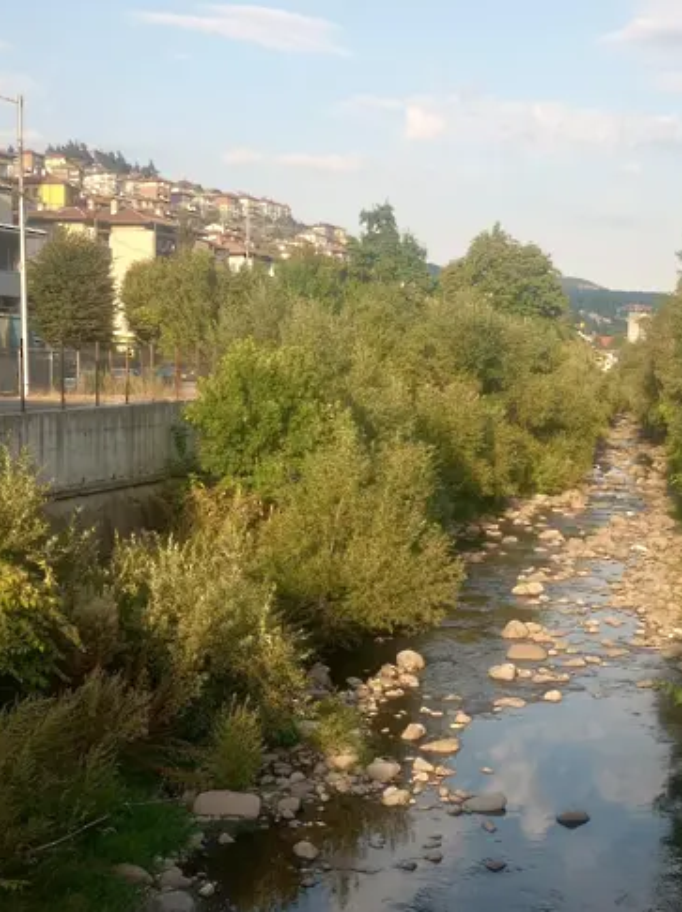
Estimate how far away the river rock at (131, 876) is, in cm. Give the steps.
Endpoints: (114, 870), (153, 878)
True span ~ 39.9 cm
Span in the image = sqrt((153 - 114)**2 + (878 - 870)**2) = 40 px
Focal length ~ 1110 px
Depth = focal length * true span / span in the image = 1110 * 39.9 / 40 = 1107.2 cm
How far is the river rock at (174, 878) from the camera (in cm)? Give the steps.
Endpoints: (158, 879), (190, 879)
True span ~ 35.0 cm
Span in the image = 190 - 158 = 32 px
Depth = focal length * true span / span in the image = 1110 * 35.0 / 32 = 1214.1 cm
